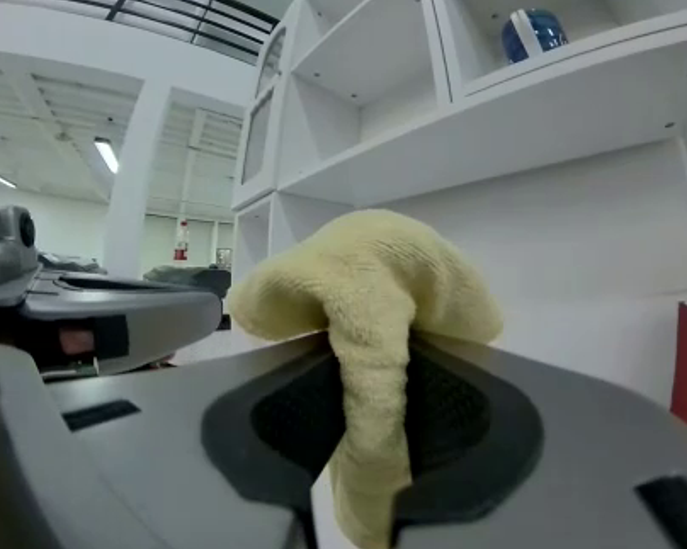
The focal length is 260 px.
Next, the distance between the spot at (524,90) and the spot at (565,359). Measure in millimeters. It's about 418 millimetres.
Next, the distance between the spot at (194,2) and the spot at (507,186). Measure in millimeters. It's about 3065 millimetres.
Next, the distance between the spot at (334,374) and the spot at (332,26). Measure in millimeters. It's about 920 millimetres.
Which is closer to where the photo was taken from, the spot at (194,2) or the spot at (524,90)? The spot at (524,90) is closer.
